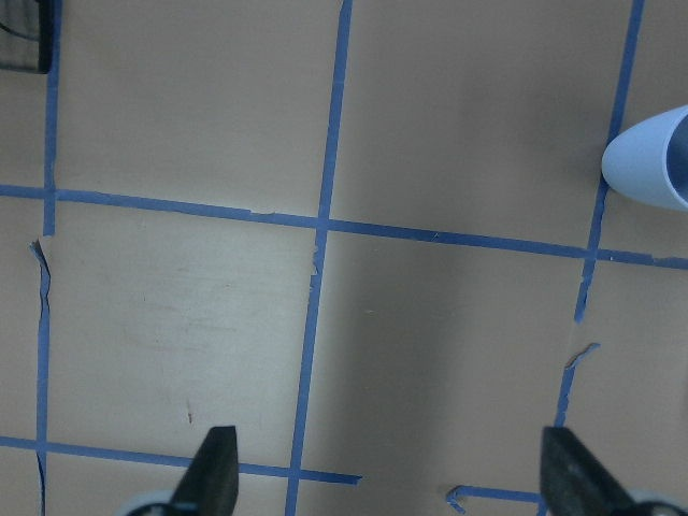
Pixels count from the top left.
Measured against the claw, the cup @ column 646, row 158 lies right.
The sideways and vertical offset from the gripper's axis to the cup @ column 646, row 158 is 19.7 cm to the right and 10.8 cm up.
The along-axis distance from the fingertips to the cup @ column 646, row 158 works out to 19.8 cm.
